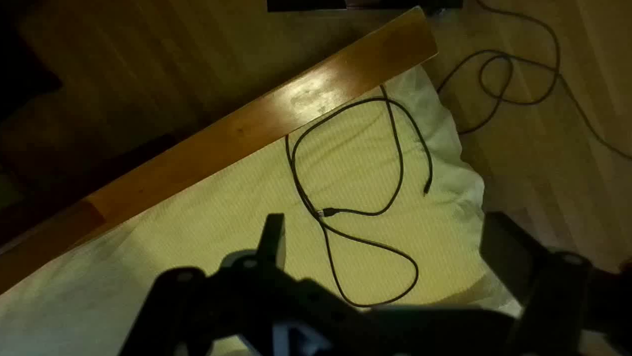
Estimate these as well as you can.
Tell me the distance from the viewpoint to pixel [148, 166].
Around 56.7 cm.
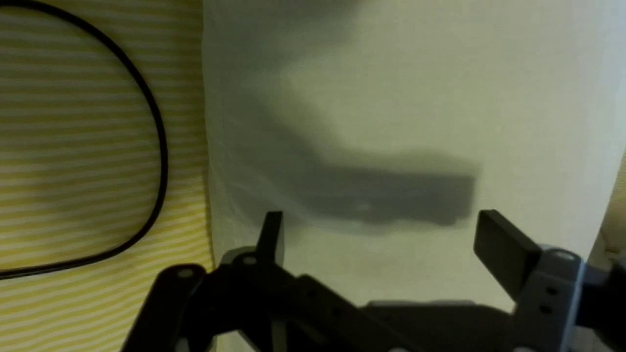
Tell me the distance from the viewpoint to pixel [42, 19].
Around 20.1 cm.
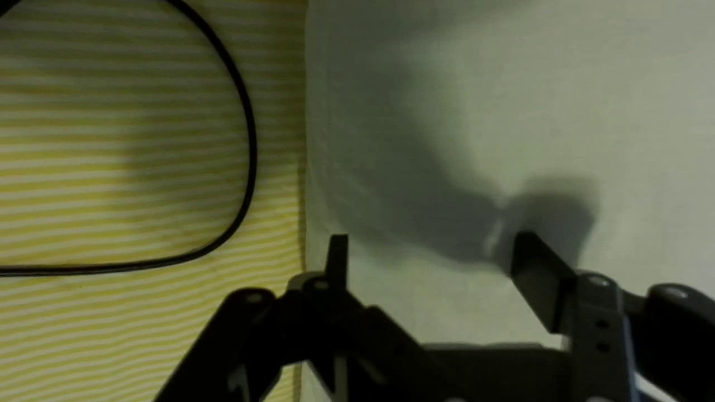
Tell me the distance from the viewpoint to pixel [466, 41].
Around 14.4 cm.
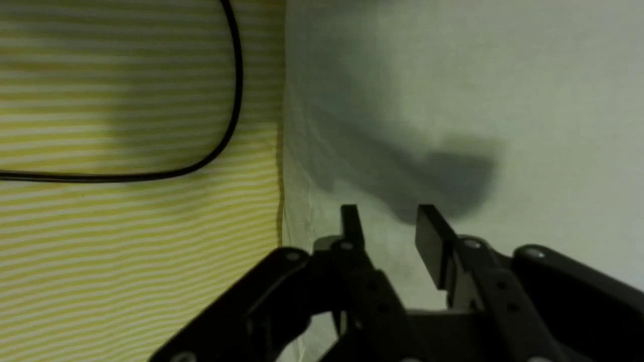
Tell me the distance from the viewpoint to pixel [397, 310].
Around 8.7 cm.
